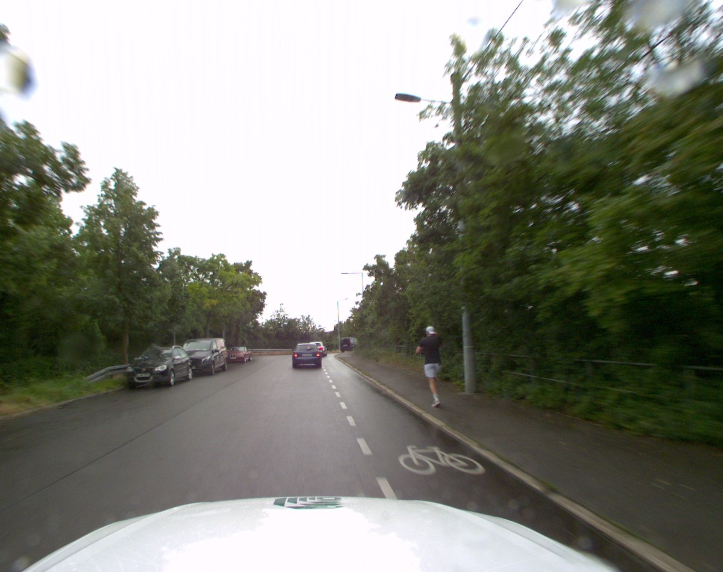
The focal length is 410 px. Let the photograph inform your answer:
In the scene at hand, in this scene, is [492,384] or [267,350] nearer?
[492,384]

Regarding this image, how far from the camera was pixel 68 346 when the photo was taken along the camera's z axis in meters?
17.8

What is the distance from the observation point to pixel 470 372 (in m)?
11.7

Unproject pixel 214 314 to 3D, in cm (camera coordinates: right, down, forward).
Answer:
(-1204, 224, 3220)

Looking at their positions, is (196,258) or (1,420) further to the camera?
(196,258)

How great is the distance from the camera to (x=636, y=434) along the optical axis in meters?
6.39

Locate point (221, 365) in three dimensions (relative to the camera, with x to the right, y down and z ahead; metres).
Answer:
(-7.82, 4.31, 21.73)

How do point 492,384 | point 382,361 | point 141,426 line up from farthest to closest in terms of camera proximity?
point 382,361 > point 492,384 > point 141,426

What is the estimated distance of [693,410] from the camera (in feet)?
18.8

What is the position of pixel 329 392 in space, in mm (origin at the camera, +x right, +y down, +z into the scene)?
(-1004, 3178, 12226)

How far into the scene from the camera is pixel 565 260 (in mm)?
6820

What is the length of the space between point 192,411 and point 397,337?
1881cm

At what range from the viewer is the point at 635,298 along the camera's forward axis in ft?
21.4

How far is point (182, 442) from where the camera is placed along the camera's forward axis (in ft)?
19.8

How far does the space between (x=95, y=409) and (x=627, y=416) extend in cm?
1102

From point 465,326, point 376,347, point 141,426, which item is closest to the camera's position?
point 141,426

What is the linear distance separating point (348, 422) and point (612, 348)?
460 cm

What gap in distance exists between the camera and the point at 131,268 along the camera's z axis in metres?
15.8

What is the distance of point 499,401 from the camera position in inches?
391

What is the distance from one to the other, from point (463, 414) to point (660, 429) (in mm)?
3077

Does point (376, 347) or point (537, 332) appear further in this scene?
point (376, 347)

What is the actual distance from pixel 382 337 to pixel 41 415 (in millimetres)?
23572

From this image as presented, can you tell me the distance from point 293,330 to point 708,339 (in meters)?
54.9
